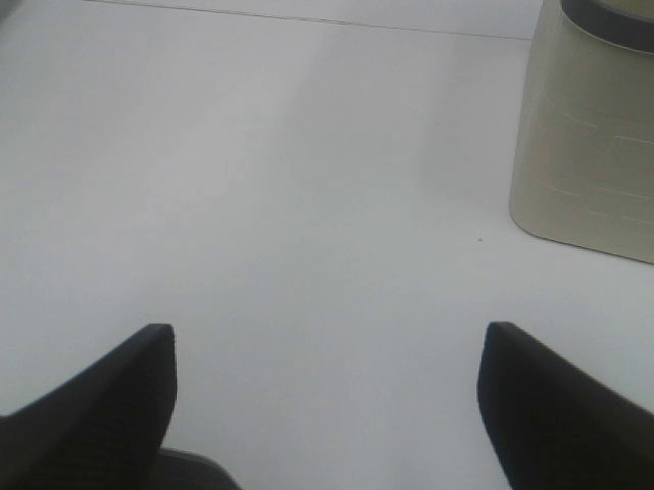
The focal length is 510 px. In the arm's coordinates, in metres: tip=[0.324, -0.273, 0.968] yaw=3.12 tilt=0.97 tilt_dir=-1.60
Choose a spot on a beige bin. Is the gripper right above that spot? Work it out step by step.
Beige bin: pixel (588, 134)
Spot straight below the gripper: below the image
Gap right in the image ≈ 0.194 m
Gap up in the image ≈ 0.220 m
Image right, in the arm's axes = (cos(yaw), sin(yaw)) = (cos(3.12), sin(3.12)) = (-1.000, 0.022)
Image up, in the arm's axes = (-sin(yaw), cos(yaw)) = (-0.022, -1.000)
Move = gap right × image right + gap up × image up = 0.194 × (-1.000, 0.022) + 0.220 × (-0.022, -1.000) = (-0.199, -0.216) m
Goal = tip + move = (0.324, -0.273) + (-0.199, -0.216) = (0.125, -0.489) m
Distance to move = √((-0.199)² + (-0.216)²) = 0.294 m
Lined up (within 0.02 m)? 0.294 ≥ 0.02, so no
